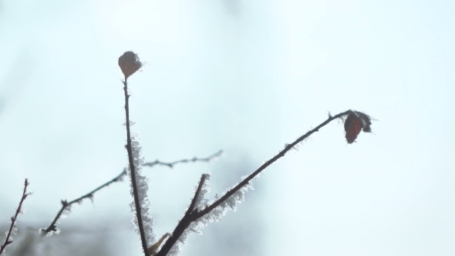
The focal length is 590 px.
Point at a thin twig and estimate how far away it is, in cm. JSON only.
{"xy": [117, 180], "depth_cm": 31.0}
